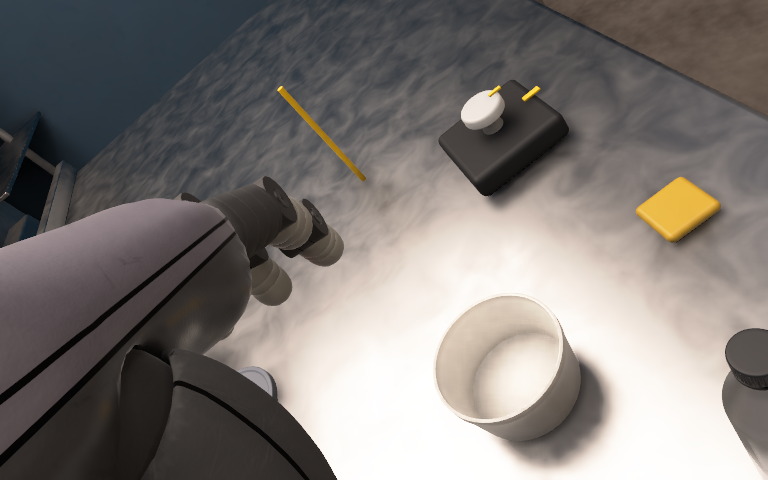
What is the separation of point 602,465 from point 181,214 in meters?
0.425

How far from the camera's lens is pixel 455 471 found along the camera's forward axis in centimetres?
51.0

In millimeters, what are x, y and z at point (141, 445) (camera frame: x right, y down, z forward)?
(-28, 23, 69)

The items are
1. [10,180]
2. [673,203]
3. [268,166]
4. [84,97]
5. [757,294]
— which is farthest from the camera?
[84,97]

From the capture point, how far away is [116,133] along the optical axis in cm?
267.3

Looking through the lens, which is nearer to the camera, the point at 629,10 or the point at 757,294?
the point at 757,294

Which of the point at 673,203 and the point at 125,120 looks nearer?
the point at 673,203

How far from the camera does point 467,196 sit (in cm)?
70.6

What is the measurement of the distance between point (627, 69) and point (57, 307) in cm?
70.9

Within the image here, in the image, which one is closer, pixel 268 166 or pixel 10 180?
pixel 268 166

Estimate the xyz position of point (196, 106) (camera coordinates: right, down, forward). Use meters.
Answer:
(-0.455, -0.324, 1.474)

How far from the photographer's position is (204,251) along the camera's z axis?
4.11 inches

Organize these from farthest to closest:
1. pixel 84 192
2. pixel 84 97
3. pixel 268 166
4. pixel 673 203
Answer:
pixel 84 97 → pixel 84 192 → pixel 268 166 → pixel 673 203

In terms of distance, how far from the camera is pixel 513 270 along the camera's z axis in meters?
0.601

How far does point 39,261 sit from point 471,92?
79.5 centimetres

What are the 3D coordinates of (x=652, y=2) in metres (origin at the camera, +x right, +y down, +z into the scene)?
(0.934, -0.826, 2.114)

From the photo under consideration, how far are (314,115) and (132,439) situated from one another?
1031 mm

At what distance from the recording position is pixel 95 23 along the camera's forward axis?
241.1cm

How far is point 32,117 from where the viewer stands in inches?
99.02

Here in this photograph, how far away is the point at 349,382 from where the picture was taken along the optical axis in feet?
2.103

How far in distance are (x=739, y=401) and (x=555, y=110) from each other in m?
0.414

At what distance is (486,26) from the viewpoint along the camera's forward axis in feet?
2.970

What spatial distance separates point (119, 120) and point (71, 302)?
9.375 ft
